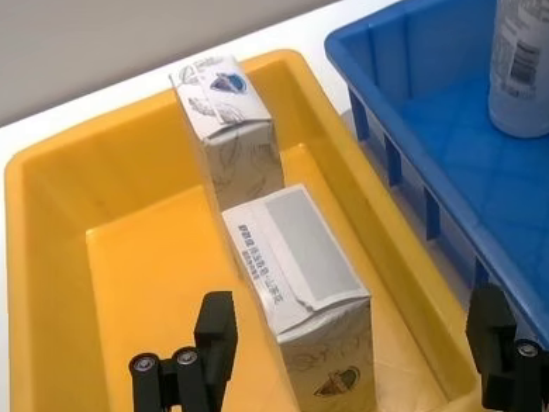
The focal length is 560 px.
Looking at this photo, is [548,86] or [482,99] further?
[482,99]

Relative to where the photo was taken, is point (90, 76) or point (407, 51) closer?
point (407, 51)

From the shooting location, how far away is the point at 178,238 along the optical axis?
13.78 inches

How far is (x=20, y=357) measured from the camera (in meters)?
0.24

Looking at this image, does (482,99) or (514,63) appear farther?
(482,99)

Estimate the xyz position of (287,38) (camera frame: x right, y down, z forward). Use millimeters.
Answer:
(12, -137, 467)

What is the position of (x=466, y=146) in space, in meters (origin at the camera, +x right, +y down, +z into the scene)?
(0.122, -0.038, 0.344)

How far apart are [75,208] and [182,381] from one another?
238mm

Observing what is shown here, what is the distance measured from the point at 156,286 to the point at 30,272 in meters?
0.07

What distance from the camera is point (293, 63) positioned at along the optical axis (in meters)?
0.33

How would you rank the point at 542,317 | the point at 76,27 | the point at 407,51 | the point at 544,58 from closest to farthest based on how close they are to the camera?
the point at 542,317 → the point at 544,58 → the point at 407,51 → the point at 76,27

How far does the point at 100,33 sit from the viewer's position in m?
0.44

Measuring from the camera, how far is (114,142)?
0.34m

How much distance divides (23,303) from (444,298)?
7.32 inches

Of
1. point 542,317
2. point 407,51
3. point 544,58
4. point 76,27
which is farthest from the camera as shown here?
point 76,27

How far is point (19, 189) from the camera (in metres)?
0.31

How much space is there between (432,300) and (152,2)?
33.6 centimetres

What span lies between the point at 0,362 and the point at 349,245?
21.0 centimetres

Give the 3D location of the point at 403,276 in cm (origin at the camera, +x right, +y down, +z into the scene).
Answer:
(5.7, 3.1, 24.0)

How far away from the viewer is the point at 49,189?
337 millimetres

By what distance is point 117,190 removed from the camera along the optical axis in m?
0.36

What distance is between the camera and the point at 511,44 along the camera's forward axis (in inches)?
11.62

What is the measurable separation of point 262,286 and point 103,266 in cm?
19.0
